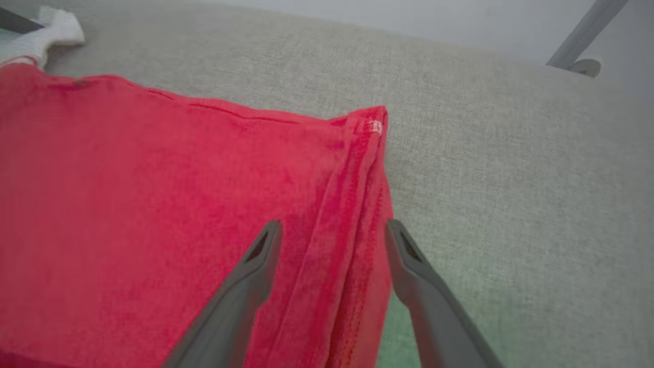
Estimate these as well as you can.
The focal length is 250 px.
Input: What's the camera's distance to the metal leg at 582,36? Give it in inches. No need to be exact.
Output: Seen from the camera, the metal leg at 582,36 lies at a depth of 13 inches.
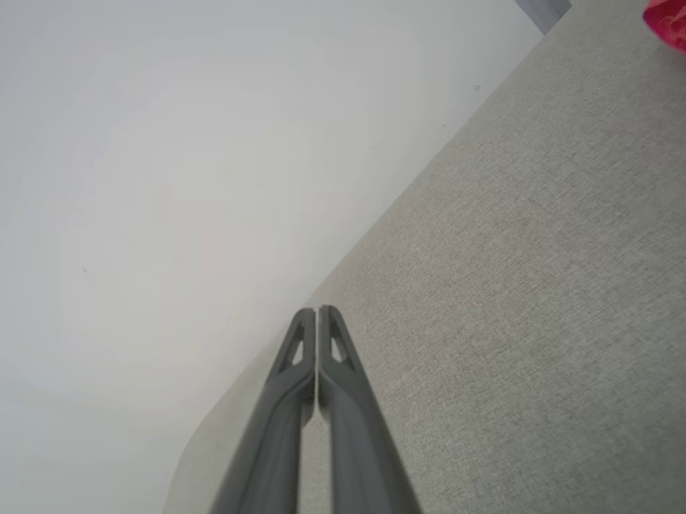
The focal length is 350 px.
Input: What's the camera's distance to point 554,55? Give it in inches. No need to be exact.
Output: Seen from the camera, point 554,55 lies at a depth of 12 inches.
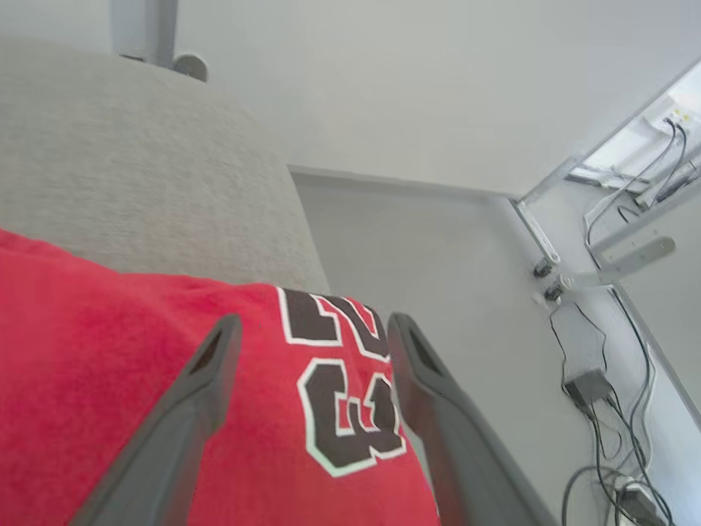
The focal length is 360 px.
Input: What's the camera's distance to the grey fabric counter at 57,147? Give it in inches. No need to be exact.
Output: Seen from the camera, the grey fabric counter at 57,147 lies at a depth of 8 inches.
